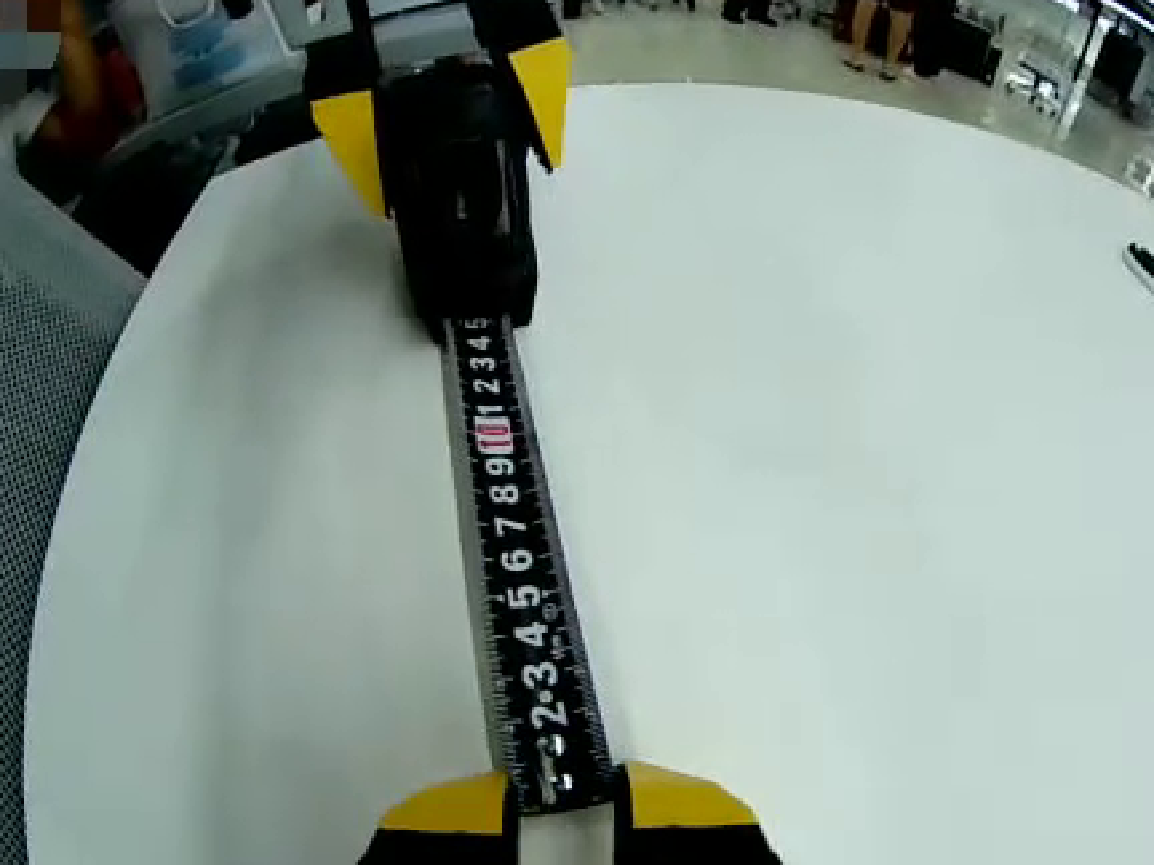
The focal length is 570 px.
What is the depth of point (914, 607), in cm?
14.3
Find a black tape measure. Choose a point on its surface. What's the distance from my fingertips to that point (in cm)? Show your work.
Where the fingertips would meet: at (589, 768), depth ~ 12.5 cm
Black tape measure: at (540, 690), depth ~ 12.4 cm
Forward = object depth - fingertip depth = 12.4 - 12.5 = -0.1 cm
Right of the fingertips ~ -1.1 cm
Down from the fingertips ~ -2.1 cm
Distance = sqrt(forward**2 + right**2 + down**2) = sqrt((-0.1)**2 + (-1.1)**2 + (-2.1)**2) = 2.4 cm
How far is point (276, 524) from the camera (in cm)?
16.3
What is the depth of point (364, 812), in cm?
12.3
